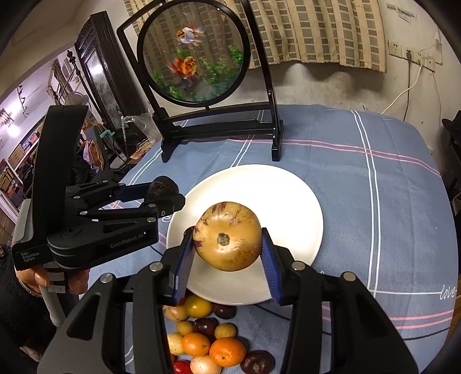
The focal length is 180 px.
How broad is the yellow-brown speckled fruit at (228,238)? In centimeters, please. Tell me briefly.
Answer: Around 4.3 cm across.
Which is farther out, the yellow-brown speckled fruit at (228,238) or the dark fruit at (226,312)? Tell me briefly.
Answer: The dark fruit.
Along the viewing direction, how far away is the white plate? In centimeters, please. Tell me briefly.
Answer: Roughly 29.0 cm from the viewpoint.
